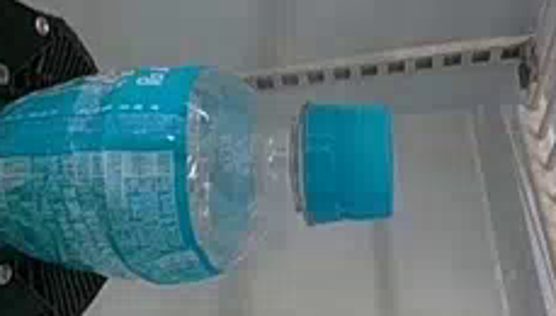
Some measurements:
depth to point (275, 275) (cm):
27
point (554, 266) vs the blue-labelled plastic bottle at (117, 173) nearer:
blue-labelled plastic bottle at (117, 173)
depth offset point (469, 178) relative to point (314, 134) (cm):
15
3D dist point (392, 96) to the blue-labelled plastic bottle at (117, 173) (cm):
20
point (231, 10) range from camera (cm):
25
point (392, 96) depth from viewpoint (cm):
28
